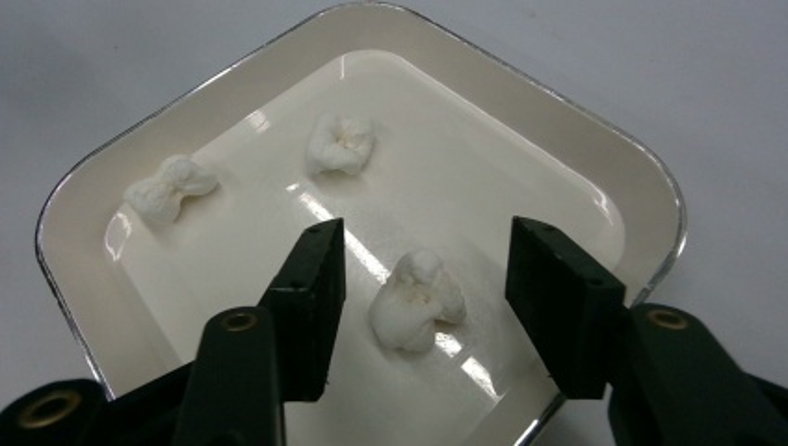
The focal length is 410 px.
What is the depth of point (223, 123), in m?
0.154
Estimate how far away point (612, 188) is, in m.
0.125
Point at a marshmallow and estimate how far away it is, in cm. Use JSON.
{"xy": [415, 300], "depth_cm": 10.4}
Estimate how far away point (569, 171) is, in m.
0.134
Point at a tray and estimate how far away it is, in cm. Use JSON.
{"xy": [597, 177], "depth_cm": 12.9}
